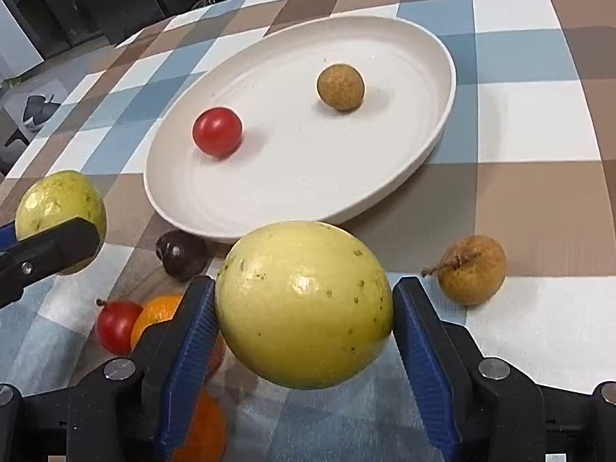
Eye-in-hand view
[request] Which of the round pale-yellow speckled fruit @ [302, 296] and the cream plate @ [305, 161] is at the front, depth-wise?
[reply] The round pale-yellow speckled fruit.
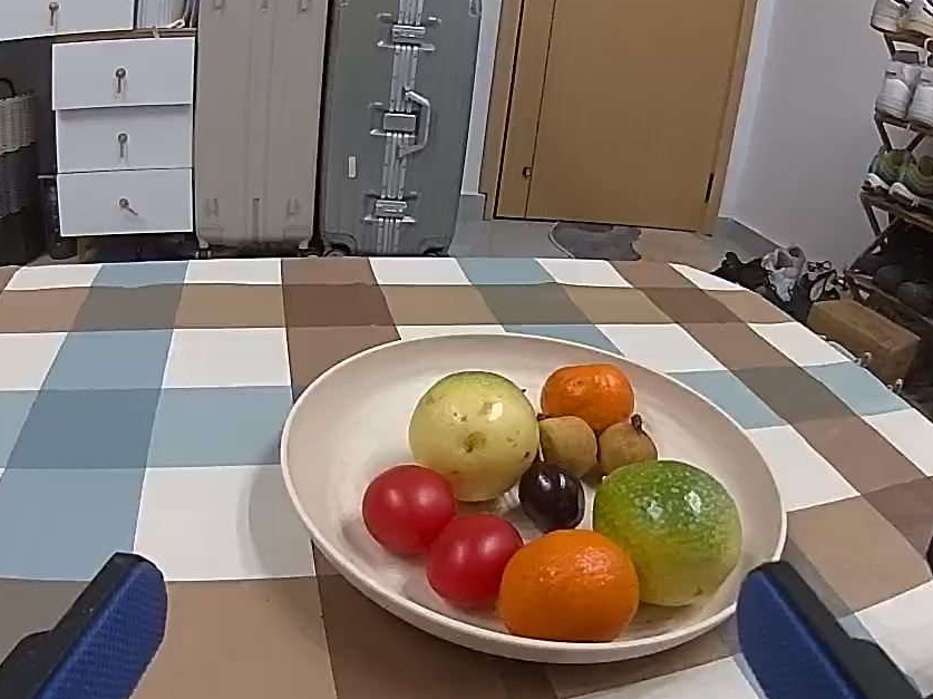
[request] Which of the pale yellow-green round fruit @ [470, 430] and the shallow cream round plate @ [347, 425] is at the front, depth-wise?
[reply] The pale yellow-green round fruit.
